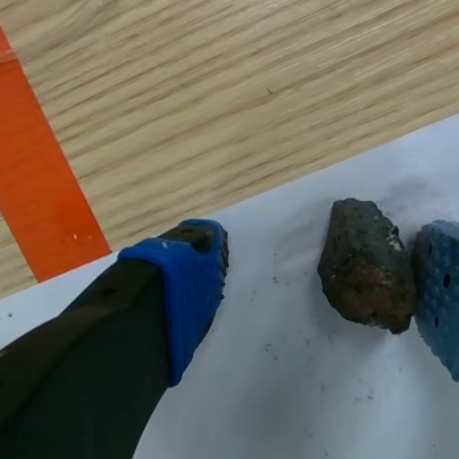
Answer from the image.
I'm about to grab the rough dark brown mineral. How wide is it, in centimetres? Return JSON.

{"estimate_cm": 2.0}

